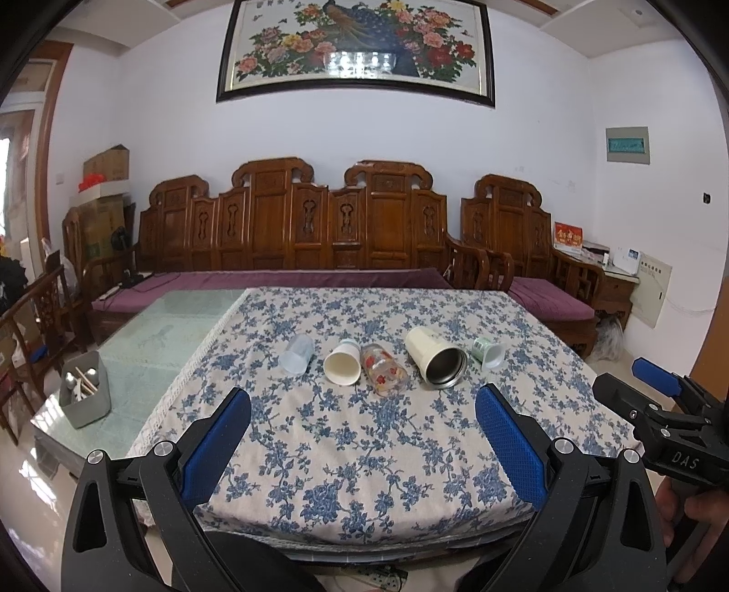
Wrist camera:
How far away from the viewer does the point at (x=552, y=180) sit (cm)? Number only.
Answer:
150
Give a pixel on the small green cup, and its distance along the optical axis in cm. It may not be in the frame, in which case answer "n/a".
Answer:
(x=489, y=352), 55 cm
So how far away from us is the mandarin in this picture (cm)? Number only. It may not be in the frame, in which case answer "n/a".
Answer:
n/a
